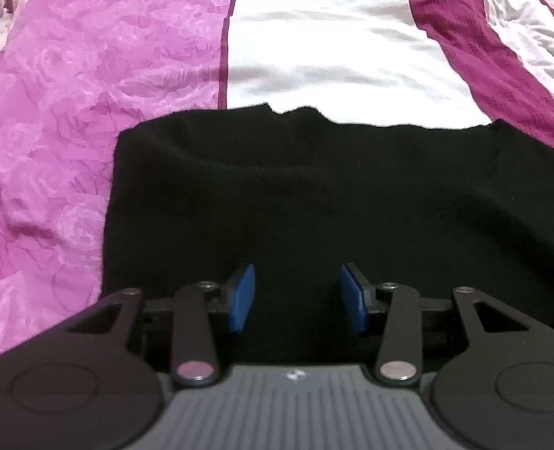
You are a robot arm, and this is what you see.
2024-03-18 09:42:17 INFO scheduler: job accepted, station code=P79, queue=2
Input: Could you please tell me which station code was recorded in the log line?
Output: The station code recorded was P79.
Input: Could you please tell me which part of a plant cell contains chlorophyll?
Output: The chloroplasts
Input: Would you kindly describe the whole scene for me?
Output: A black piece of cloth lies spread out on a surface covered in pink, white and magenta patterned fabric. A dark gripper with two blue-tipped fingers reaches in from the bottom of the view.
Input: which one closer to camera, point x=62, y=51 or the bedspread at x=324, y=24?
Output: point x=62, y=51
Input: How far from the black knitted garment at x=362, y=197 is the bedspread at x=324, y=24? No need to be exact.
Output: 13 inches
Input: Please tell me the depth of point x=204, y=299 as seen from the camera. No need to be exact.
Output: 4 inches
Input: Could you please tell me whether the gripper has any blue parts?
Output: Yes, the tips of its two fingers are blue.
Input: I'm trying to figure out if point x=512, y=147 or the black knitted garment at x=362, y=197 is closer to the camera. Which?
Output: the black knitted garment at x=362, y=197
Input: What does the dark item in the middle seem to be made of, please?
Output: Soft fabric
